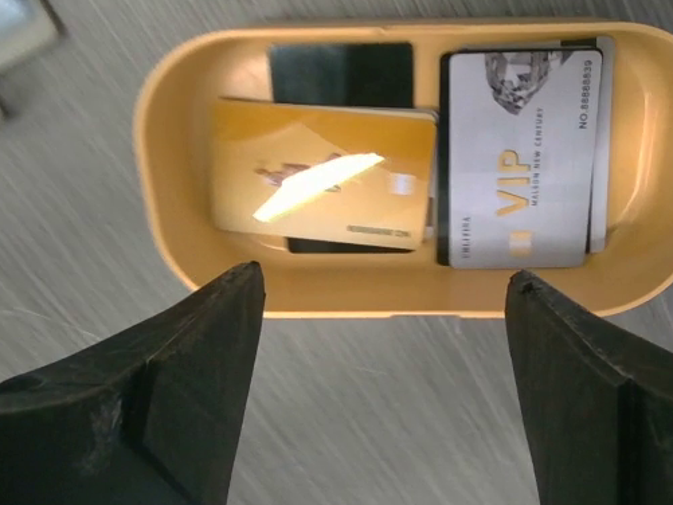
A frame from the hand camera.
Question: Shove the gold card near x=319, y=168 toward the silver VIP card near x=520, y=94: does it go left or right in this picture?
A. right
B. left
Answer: A.

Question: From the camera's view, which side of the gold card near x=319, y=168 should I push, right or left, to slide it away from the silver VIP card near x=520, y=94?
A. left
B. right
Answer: B.

